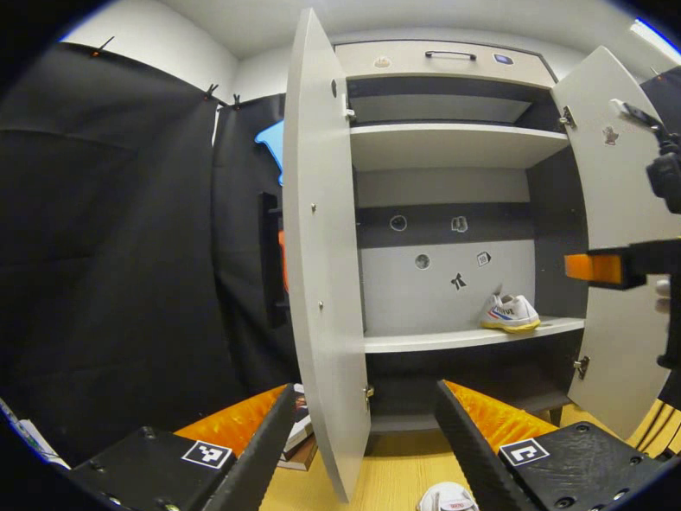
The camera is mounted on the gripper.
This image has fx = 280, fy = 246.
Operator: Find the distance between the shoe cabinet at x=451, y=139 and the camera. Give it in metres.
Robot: 0.488m
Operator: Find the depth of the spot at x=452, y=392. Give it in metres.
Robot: 0.126m
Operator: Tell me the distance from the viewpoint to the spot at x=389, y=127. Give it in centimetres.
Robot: 46.1cm
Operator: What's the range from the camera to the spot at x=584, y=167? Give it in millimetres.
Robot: 365mm
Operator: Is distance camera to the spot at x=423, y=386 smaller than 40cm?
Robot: nope
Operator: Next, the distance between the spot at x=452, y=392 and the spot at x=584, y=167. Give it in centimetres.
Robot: 57.0cm
